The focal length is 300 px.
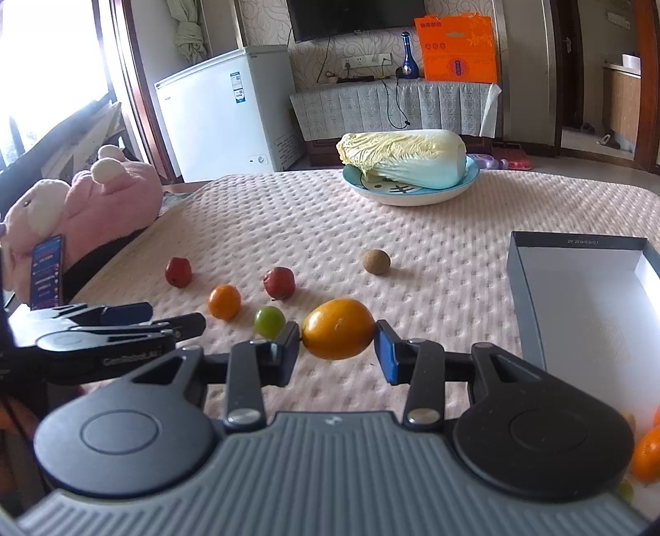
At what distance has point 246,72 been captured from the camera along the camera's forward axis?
57.47 inches

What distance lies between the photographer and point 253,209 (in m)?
0.47

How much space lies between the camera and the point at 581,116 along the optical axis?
2.19 m

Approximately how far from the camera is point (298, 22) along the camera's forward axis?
166.1 centimetres

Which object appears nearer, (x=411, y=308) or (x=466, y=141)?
(x=411, y=308)

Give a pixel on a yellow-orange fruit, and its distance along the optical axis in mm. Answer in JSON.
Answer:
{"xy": [338, 328], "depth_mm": 128}

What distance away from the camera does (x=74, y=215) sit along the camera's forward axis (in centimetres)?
37.1

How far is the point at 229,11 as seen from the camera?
173.9 centimetres

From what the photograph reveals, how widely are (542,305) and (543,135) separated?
204.7cm

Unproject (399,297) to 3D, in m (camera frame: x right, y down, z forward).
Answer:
(0.057, 0.039, 0.265)

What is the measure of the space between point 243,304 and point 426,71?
1.62 m

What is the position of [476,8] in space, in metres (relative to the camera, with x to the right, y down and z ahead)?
(0.890, -1.544, 1.304)

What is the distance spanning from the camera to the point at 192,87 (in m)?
1.59

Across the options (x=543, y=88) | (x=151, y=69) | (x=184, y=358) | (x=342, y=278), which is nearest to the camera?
(x=184, y=358)

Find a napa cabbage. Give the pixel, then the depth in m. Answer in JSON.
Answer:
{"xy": [402, 158], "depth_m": 0.394}

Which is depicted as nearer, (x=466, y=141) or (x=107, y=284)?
(x=107, y=284)

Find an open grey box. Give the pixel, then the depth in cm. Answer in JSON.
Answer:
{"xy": [521, 288], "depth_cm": 20.2}

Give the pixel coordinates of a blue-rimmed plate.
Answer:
[412,194]

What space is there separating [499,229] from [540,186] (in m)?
0.16

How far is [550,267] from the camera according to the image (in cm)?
23.5

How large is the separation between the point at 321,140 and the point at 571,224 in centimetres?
172.3
